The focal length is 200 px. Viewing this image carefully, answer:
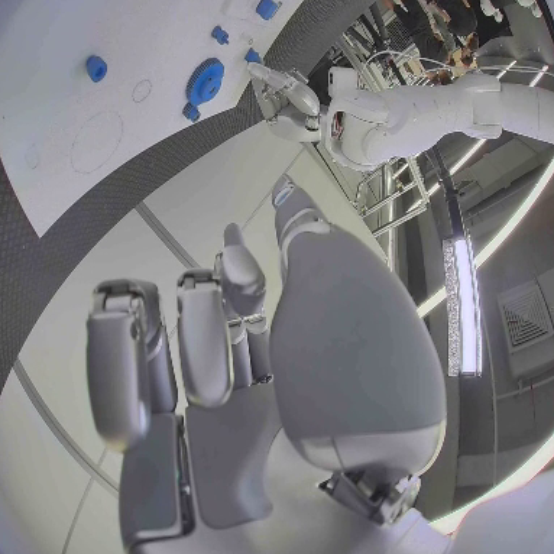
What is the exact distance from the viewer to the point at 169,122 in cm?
22.0

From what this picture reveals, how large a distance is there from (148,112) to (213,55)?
0.333 feet

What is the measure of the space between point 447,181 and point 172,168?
87.1cm

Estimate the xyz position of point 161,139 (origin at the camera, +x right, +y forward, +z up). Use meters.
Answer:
(-0.174, 0.232, 0.160)

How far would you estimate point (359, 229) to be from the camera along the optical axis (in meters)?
1.317

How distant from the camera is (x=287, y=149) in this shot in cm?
126.8

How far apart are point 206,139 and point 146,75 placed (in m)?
0.268

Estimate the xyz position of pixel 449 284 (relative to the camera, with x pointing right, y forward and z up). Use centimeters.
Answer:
(54.4, 47.3, -2.5)

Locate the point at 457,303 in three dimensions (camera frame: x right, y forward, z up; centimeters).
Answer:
(55.2, 44.1, -7.1)

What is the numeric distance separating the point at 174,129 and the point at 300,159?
46.61 inches

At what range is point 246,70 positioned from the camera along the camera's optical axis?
10.63 inches

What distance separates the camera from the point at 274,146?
47.46 inches

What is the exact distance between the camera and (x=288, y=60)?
355 millimetres

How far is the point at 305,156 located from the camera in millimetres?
1275

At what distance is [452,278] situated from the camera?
47.1 cm

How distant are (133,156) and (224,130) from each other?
0.288 meters

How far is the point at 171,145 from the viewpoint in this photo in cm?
27.6

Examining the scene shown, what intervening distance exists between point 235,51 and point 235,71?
0.157ft
